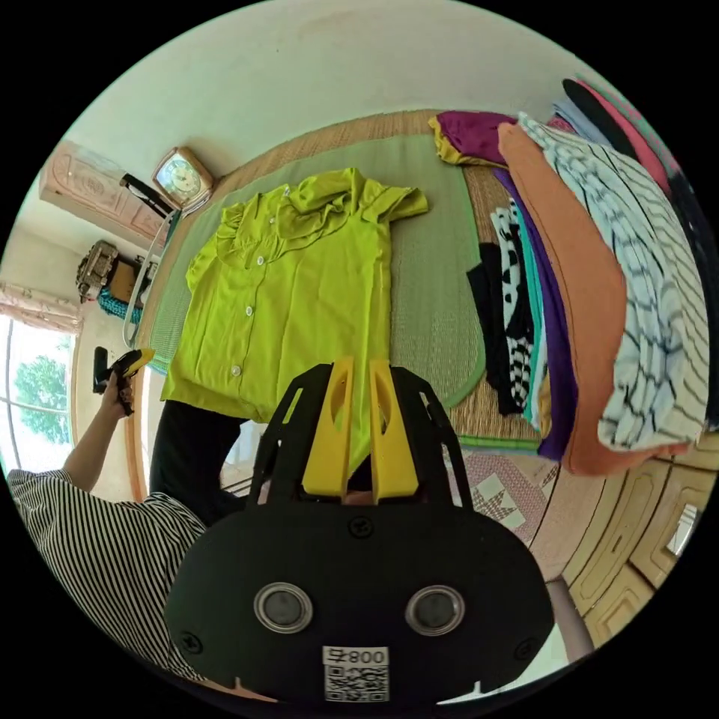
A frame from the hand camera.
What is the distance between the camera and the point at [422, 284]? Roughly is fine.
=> 267 mm
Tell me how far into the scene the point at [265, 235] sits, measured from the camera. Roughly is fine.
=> 391 mm
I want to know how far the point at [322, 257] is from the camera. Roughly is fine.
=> 327 mm
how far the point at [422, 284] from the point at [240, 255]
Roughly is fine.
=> 425 mm
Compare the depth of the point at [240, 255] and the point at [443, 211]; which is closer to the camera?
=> the point at [443, 211]
